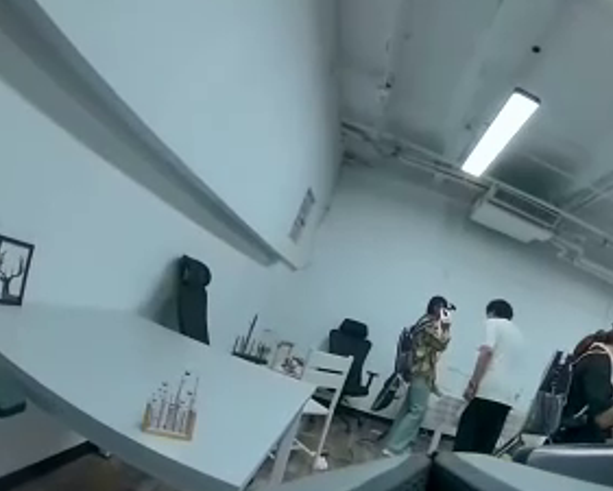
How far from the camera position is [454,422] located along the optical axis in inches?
83.05

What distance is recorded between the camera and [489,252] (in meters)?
3.511

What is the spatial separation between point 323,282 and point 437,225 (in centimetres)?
149.6

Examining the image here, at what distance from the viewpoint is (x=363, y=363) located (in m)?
3.343

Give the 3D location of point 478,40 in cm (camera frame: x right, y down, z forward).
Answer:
(111.1, -156.3, 203.4)

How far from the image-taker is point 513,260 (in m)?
3.429

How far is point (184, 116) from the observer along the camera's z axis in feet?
4.411

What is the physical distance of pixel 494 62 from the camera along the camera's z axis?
6.969ft

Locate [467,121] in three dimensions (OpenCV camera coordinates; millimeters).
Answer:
(1430, -1240, 2814)

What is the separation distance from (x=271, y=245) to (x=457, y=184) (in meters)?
2.349

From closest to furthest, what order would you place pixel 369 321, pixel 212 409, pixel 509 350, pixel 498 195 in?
pixel 212 409 → pixel 509 350 → pixel 498 195 → pixel 369 321

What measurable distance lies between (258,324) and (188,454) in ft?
9.493

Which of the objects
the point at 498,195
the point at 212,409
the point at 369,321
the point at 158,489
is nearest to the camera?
the point at 212,409

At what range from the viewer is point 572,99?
196.5 centimetres

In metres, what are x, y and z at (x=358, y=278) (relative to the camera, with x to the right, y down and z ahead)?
(0.577, 0.365, 3.728)

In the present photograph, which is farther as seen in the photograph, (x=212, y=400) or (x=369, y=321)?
(x=369, y=321)

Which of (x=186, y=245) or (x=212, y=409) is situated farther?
(x=186, y=245)

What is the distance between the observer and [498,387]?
1.847 meters

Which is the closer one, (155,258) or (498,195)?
(155,258)

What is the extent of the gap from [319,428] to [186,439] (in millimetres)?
2231

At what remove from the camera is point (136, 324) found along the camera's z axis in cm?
144.9

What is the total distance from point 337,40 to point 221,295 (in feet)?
6.787

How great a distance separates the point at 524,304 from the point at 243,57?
12.122 ft
